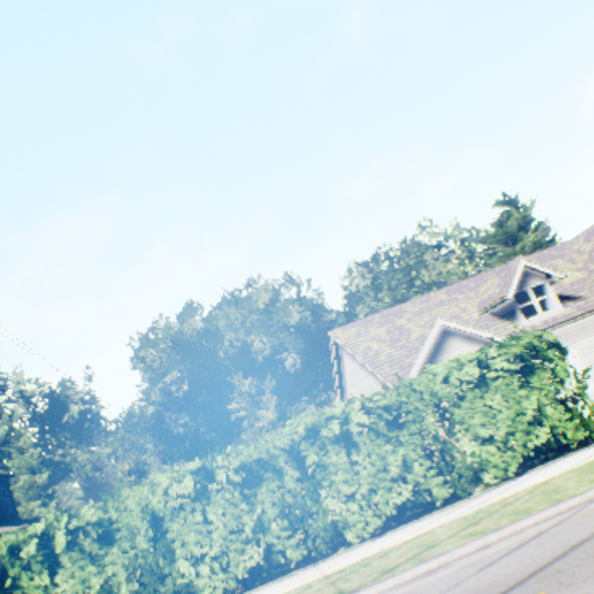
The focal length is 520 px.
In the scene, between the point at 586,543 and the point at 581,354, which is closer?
the point at 586,543

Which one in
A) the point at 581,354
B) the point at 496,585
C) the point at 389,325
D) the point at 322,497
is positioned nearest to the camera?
the point at 496,585

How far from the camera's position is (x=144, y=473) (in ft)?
160

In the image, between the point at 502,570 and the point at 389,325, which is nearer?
the point at 502,570

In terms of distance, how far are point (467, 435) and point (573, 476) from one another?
265 cm

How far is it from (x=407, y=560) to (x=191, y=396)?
1959 inches

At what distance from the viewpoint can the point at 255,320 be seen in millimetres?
71126

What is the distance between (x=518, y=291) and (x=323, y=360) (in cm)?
5360

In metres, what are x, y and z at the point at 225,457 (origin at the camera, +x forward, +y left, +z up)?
(11.94, 1.77, -3.92)

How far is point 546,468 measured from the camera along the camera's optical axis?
12368 millimetres

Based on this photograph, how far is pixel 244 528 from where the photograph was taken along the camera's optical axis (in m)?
11.2

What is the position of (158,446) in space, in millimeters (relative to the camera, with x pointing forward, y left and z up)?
(59641, 17016, -18483)

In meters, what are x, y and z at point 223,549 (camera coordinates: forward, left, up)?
(10.85, 1.66, -5.70)

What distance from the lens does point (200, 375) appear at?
191 ft

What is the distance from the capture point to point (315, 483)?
1219cm

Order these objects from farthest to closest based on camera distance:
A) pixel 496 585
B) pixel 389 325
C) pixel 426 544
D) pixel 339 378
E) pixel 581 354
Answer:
1. pixel 339 378
2. pixel 389 325
3. pixel 581 354
4. pixel 426 544
5. pixel 496 585

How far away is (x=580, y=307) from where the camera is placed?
26383 mm

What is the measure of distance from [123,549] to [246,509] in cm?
295

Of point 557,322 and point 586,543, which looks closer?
point 586,543

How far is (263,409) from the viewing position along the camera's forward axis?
3490 cm

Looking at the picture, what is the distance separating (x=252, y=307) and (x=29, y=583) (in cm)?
6759

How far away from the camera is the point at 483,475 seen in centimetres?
1283

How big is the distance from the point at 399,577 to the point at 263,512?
4.17 metres
